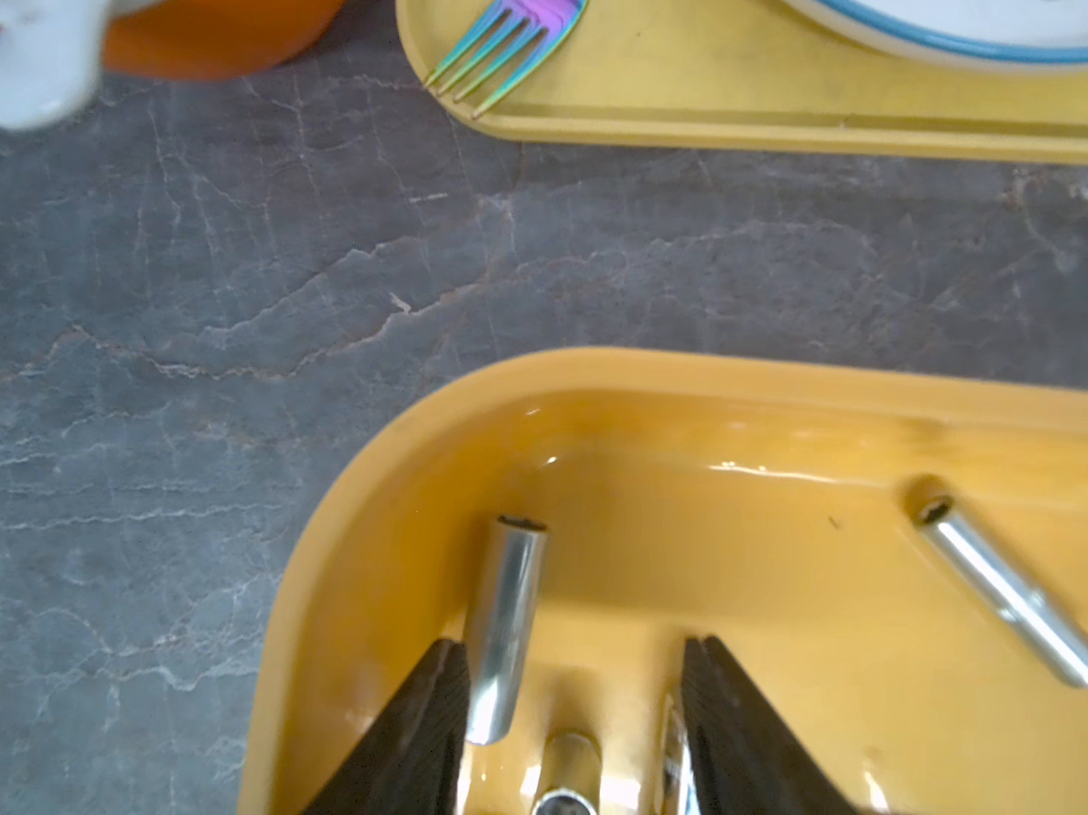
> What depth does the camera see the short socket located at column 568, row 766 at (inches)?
4.7 inches from the camera.
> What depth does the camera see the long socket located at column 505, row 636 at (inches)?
4.7 inches from the camera.
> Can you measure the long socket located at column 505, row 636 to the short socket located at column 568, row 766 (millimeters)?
My estimate is 33 millimeters.
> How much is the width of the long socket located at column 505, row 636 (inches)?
Around 0.6 inches across.
